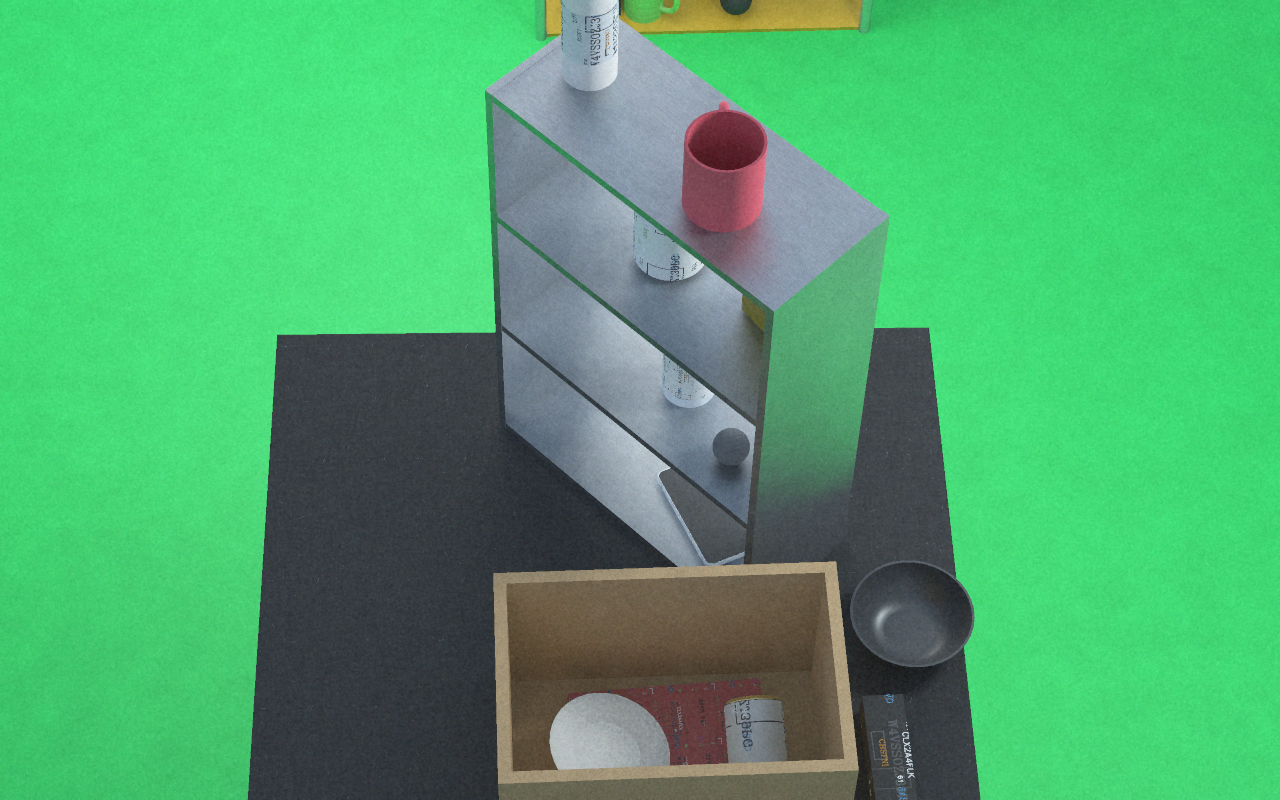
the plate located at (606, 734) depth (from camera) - 10.2 ft
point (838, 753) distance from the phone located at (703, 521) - 1.5 ft
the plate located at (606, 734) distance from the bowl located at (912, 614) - 1.3 ft
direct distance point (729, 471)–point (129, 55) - 6.7 ft
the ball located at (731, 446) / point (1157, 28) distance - 6.7 ft
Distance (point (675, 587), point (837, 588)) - 0.6 ft
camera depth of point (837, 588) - 9.9 ft
